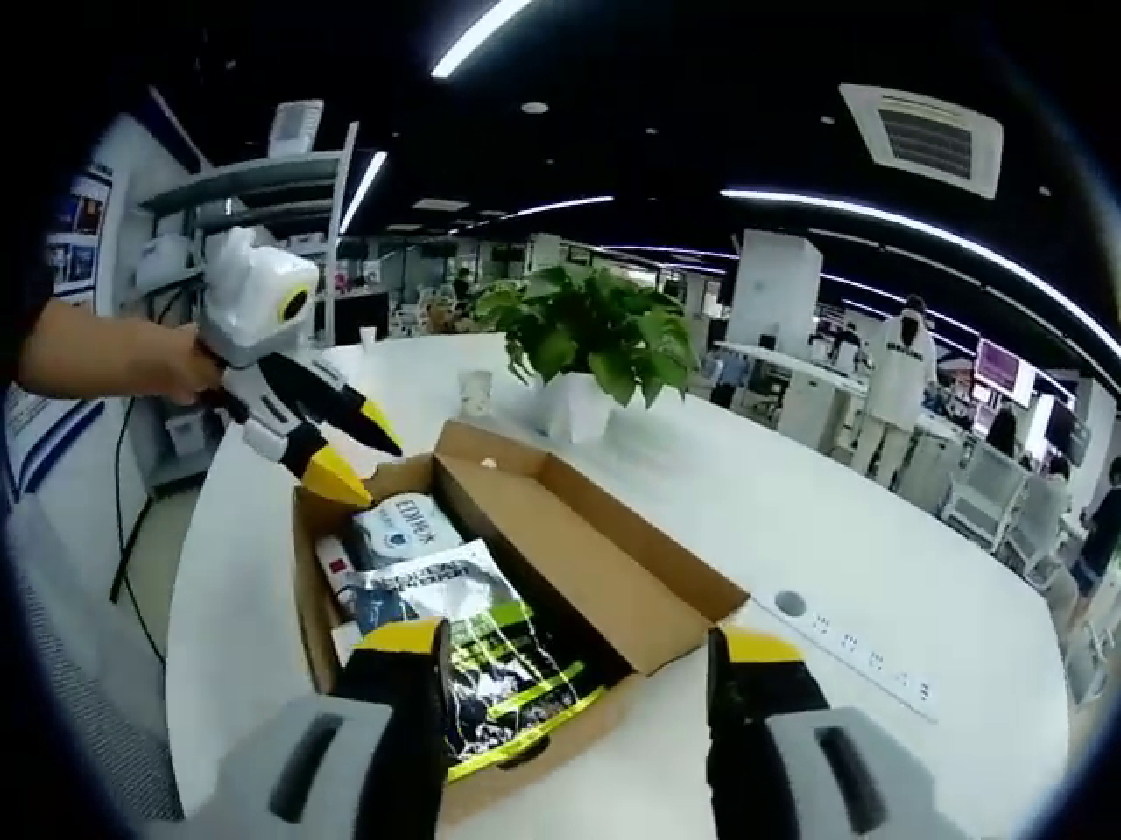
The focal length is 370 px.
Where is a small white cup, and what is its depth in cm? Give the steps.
Location: (473, 380)
Opposite edges: (475, 371), (475, 415)
Size in pixels = 415 - 371 = 44 px
Actual size ≈ 8.4 cm
Depth = focal length · actual size / size in pixels = 370 · 8.4 / 44 = 70.6 cm
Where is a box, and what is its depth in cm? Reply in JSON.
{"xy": [570, 546], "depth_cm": 31.4}
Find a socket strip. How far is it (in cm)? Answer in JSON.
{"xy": [789, 608], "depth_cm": 32.5}
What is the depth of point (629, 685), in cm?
16.2
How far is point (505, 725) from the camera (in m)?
0.155
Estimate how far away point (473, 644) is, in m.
0.199
